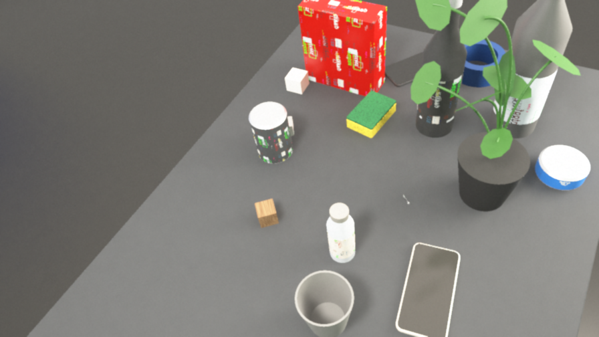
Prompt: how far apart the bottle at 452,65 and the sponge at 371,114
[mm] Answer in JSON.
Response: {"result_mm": 211}

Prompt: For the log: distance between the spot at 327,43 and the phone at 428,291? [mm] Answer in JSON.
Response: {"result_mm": 549}

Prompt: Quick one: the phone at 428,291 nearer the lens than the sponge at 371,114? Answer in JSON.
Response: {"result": true}

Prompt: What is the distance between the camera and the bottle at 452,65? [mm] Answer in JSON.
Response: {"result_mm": 846}

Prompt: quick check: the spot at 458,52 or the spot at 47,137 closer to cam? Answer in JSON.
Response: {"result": "spot at 458,52"}

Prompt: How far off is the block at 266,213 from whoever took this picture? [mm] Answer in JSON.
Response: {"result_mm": 875}

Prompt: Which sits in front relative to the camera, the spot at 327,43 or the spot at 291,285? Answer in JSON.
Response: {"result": "spot at 291,285"}

